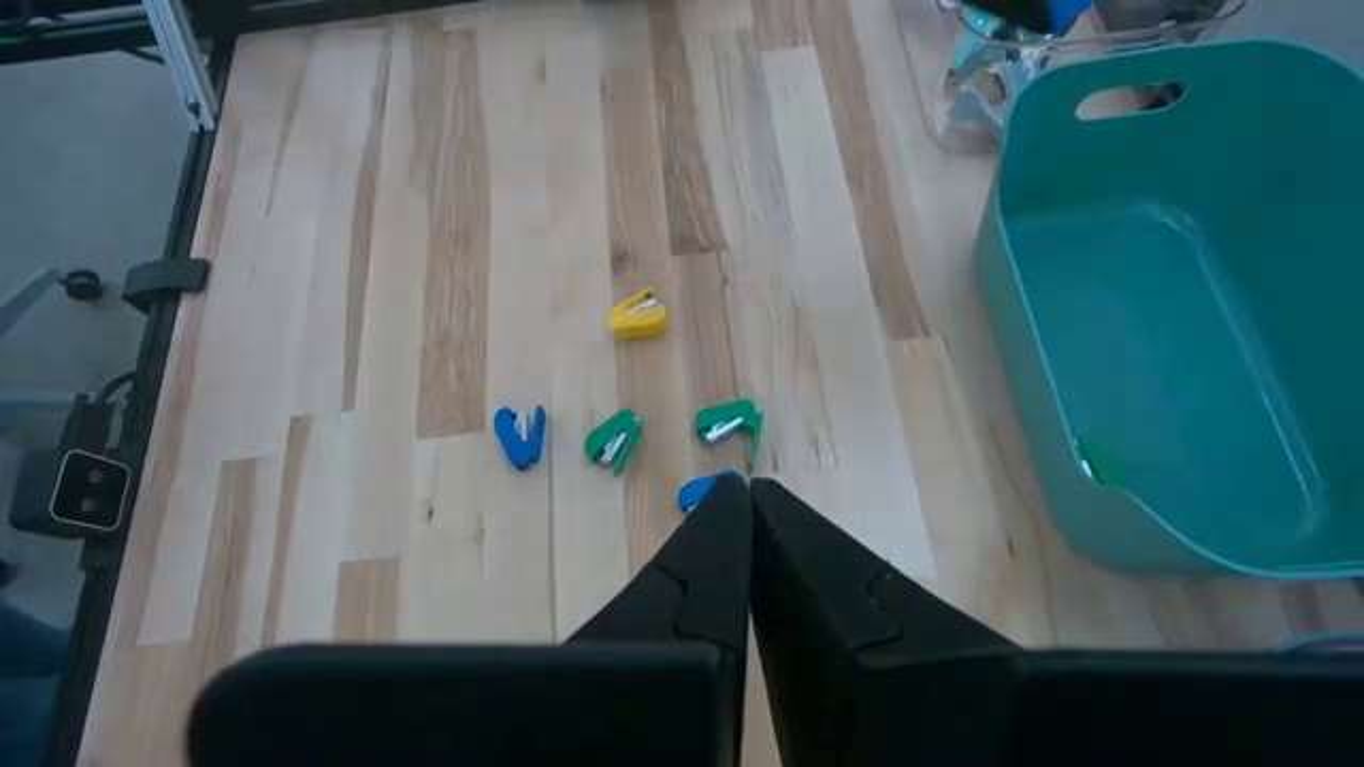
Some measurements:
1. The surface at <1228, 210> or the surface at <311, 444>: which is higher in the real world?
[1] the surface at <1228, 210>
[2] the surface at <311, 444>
[1]
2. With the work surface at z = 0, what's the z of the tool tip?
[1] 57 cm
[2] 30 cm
[2]
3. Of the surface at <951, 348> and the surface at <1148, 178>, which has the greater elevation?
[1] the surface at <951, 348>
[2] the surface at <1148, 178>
[2]
